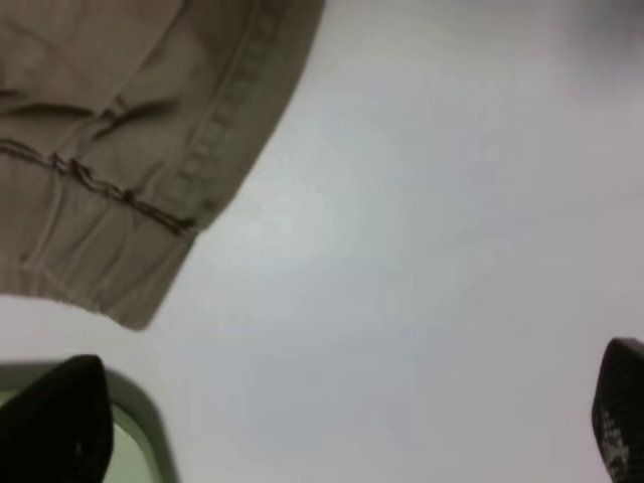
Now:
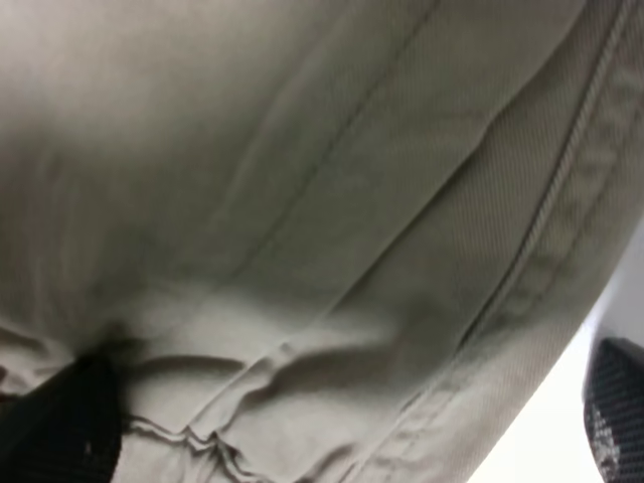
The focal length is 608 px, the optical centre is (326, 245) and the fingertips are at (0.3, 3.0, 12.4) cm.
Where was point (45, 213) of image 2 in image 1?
out of view
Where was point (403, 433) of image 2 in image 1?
[195, 154]
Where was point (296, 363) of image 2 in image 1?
[129, 113]
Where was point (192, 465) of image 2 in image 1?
[60, 180]
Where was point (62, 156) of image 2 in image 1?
out of view
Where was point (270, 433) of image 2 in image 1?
[111, 153]
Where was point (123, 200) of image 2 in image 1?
out of view
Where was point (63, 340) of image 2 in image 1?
out of view
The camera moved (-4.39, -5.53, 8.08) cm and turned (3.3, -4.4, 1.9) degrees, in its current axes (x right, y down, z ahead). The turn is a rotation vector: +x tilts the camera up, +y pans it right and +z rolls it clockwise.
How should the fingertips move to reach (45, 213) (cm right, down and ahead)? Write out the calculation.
Match in image 1: out of view, so can't triangulate
Estimated depth ~ 11.0 cm
Right of the camera = (x - centre x) * depth / focal length = (45 - 326) * 11.0 / 608 = -5.1 cm
Down from the camera = (y - centre y) * depth / focal length = (213 - 245) * 11.0 / 608 = -0.6 cm
From the fingertips = (right, down, depth) - fingertips = (-5.1, -0.6, 11.0) - (0.3, 3.0, 12.4) = (-5.4, -3.6, -1.4) cm
Between the fingers? no
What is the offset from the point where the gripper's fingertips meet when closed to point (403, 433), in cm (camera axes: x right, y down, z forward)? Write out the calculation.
Match in image 1: (195, 154)
Lens distortion: small
With the camera's turn undone = (195, 154) rotated by (-3.3, 4.4, -1.9) degrees = (242, 194)
Disparity in y = 194 - 433 = -239 px
Pixels from centre = 194 - 245 = -51 px
Depth = (focal length * move down - pixels from centre * move ahead) / disparity = (608 * (-5.53) - (-51) * 8.08) / (-239) = (-3362.24 - (-412.08)) / (-239) = -2950.16 / (-239) = 12.3 cm
Right of the camera = (x - centre x) * depth / focal length = (403 - 326) * 12.3 / 608 = 1.6 cm
Down from the camera = (y - centre y) * depth / focal length = (433 - 245) * 12.3 / 608 = 3.8 cm
From the fingertips = (right, down, depth) - fingertips = (1.6, 3.8, 12.3) - (0.3, 3.0, 12.4) = (1.3, 0.8, -0.1) cm
Between the fingers? yes
